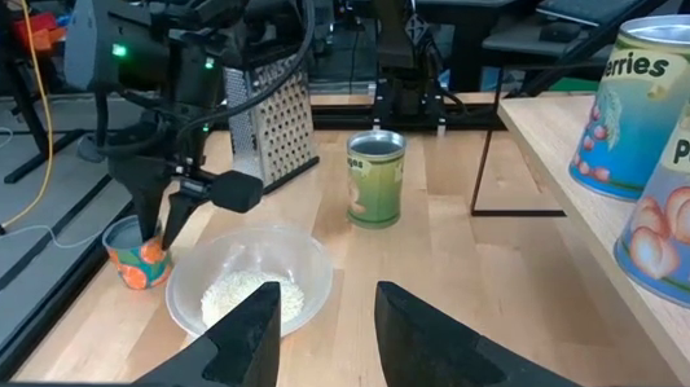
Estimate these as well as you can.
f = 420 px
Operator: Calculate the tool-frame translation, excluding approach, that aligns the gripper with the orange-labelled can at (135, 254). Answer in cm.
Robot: Left 17.0 cm, down 12.3 cm
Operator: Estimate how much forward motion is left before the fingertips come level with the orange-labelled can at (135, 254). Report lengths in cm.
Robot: 30.3 cm
